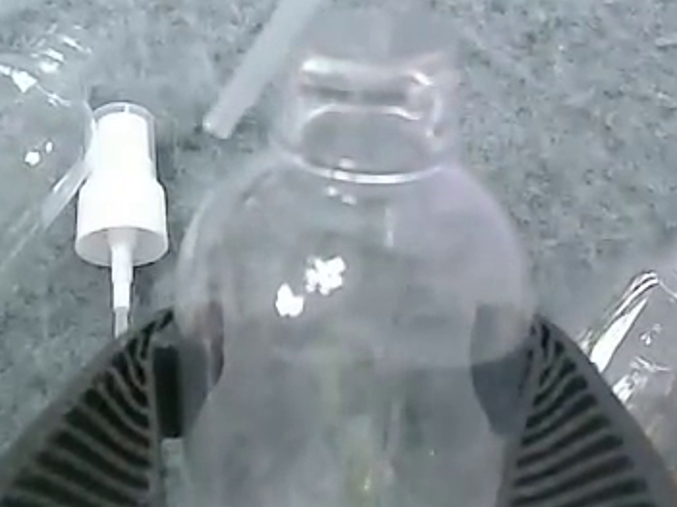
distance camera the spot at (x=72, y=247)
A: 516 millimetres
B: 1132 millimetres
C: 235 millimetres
C
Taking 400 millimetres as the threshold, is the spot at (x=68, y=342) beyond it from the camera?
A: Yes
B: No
B
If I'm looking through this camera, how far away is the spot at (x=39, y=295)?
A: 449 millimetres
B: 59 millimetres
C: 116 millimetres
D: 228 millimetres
D
